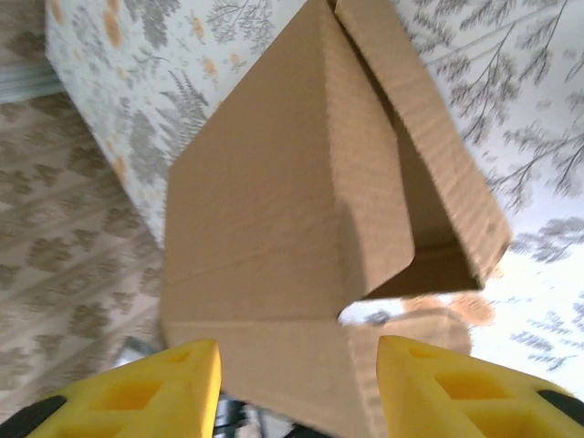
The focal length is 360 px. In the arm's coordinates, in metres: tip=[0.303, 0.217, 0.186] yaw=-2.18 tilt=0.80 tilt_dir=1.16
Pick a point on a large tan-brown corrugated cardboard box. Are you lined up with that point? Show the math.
Large tan-brown corrugated cardboard box: pixel (329, 189)
Going straight down, the gripper lands at: (516, 158)
Error right in the picture ~ -0.042 m
Error up in the picture ~ 0.010 m, ignoring height (the point only appears below the landing spot because of the viewpoint)
Picture right, in the arm's axes = (cos(yaw), sin(yaw)) = (cos(-2.18), sin(-2.18)) = (-0.572, -0.820)
Picture up, in the arm's axes = (-sin(yaw), cos(yaw)) = (0.820, -0.572)
Move = error right * picture right + error up * picture up = -0.042 * (-0.572, -0.820) + 0.010 * (0.820, -0.572) = (0.032, 0.029) m
Goal = tip + move = (0.303, 0.217) + (0.032, 0.029) = (0.335, 0.246) m
Length of the move = sqrt(0.032**2 + 0.029**2) = 0.043 m
Lined up (within 0.02 m)? 0.043 >= 0.02, so no
